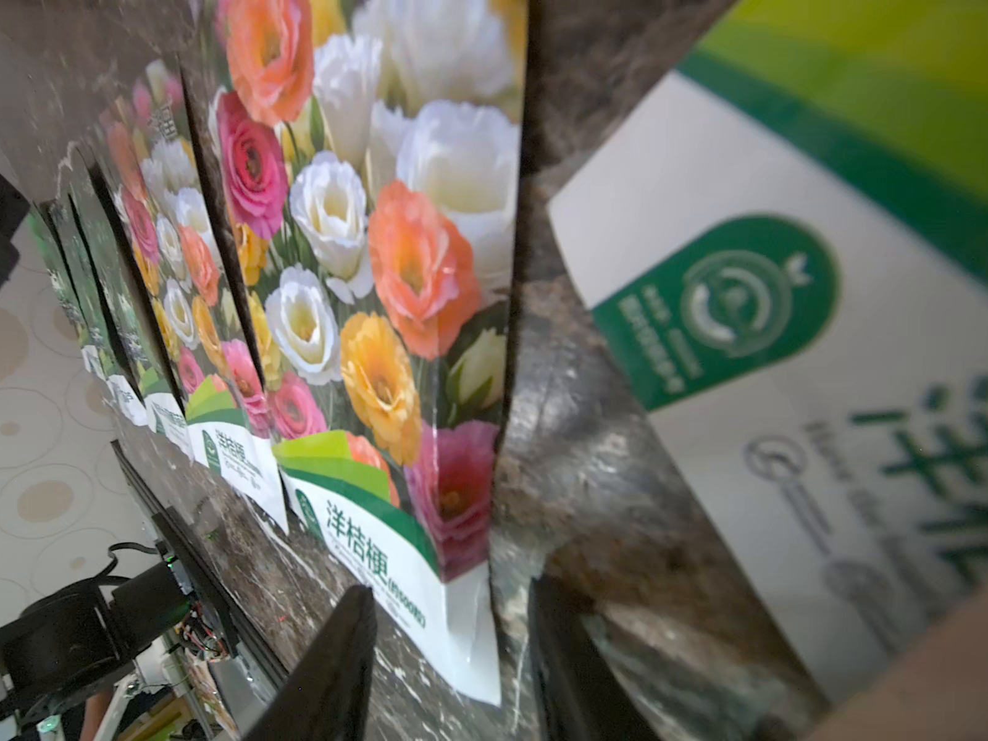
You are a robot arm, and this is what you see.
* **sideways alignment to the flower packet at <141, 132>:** Left 0.122 m
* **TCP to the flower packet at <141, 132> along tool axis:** 0.119 m
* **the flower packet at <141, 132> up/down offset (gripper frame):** Up 0.092 m
